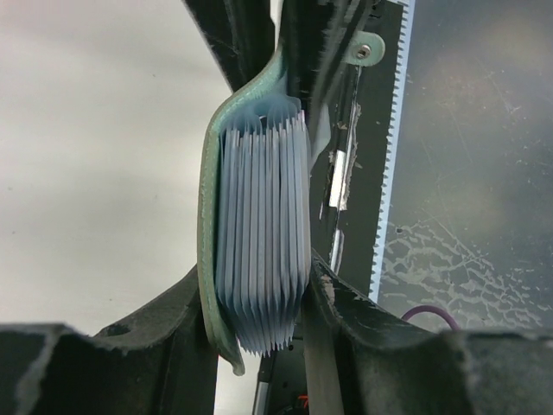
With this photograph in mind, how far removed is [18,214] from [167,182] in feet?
0.479

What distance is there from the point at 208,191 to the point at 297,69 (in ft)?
0.171

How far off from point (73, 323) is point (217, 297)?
1.102ft

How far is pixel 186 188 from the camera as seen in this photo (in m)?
0.405

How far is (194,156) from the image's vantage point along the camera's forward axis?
412 mm

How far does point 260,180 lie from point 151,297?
12.67 inches

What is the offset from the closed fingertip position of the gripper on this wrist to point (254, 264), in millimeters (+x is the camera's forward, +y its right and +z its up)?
(-51, 0, 4)

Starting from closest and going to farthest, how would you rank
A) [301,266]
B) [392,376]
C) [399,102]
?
[392,376]
[301,266]
[399,102]

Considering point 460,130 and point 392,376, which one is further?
point 460,130

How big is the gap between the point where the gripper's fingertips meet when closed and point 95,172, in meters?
0.300

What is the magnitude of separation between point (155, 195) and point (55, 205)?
0.097 meters

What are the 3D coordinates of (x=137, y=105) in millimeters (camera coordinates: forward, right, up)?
(400, -150, 110)

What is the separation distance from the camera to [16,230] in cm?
35.7

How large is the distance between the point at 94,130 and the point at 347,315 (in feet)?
1.247

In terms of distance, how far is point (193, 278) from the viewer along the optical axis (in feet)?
0.353

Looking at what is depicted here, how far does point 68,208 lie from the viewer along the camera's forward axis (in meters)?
0.371

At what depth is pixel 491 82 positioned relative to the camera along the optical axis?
53.4cm

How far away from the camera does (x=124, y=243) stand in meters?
0.383

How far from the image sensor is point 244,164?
0.109 meters

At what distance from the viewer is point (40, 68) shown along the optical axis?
37.7 centimetres

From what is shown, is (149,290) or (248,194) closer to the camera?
(248,194)

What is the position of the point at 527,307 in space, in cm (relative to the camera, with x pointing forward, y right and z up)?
(51.2, 34.1, -13.6)

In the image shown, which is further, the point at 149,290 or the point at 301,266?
the point at 149,290

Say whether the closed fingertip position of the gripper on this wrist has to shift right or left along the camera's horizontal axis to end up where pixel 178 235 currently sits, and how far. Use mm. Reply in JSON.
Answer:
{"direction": "left", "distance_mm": 100}

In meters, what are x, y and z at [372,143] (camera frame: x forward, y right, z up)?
(0.470, 0.120, 0.079)

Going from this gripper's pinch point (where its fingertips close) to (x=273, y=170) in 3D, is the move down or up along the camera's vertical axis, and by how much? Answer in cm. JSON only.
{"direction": "up", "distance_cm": 3.0}

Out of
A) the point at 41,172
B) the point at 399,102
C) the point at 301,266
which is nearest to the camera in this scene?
the point at 301,266
